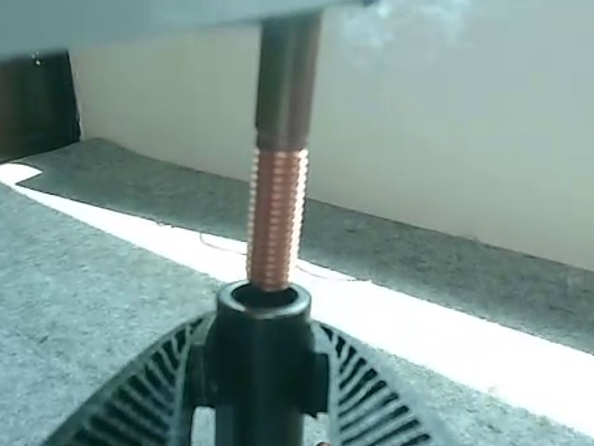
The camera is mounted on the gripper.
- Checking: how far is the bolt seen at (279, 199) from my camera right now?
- Approximately 10.8 centimetres.
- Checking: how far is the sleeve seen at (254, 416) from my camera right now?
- Approximately 11.4 centimetres.
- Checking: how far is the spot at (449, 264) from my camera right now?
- Approximately 46.5 centimetres.
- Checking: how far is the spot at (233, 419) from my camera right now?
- Approximately 11.5 centimetres.
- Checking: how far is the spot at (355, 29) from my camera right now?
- Approximately 50.1 centimetres.
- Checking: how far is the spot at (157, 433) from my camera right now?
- Approximately 9.0 centimetres.
